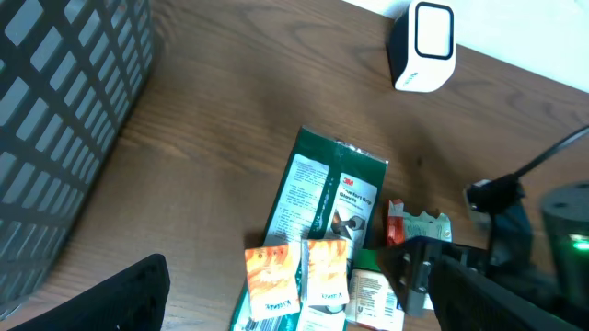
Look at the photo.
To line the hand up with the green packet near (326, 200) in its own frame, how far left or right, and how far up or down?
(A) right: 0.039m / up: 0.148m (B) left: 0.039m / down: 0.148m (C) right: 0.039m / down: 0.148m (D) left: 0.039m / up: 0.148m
C
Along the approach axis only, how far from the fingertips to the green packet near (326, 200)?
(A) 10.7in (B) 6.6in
A
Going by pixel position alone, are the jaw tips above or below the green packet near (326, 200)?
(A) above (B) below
B
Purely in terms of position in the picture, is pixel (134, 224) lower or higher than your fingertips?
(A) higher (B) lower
A
